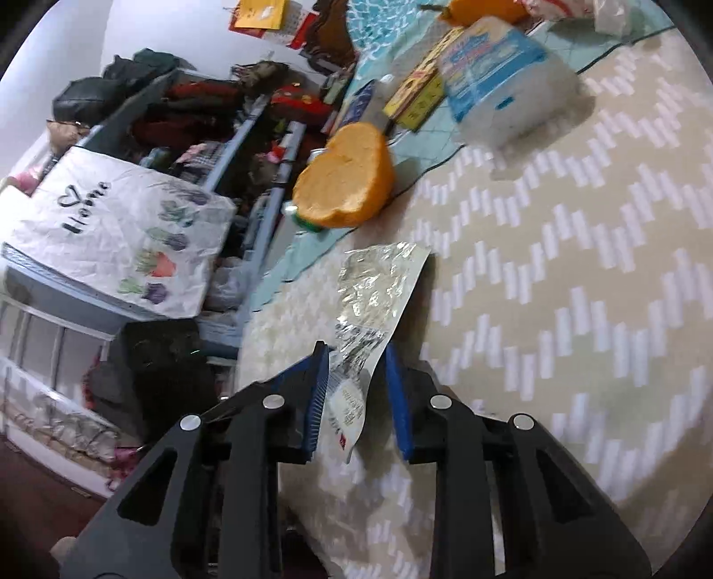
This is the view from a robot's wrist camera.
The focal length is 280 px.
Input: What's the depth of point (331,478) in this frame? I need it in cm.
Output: The depth is 16.2cm.
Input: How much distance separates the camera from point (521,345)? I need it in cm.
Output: I'd estimate 8.7cm.
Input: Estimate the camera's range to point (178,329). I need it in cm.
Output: Around 18.0cm.
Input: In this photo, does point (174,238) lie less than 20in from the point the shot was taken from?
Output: no
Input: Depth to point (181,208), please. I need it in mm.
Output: Estimated at 1013mm.
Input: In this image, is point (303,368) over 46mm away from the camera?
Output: yes
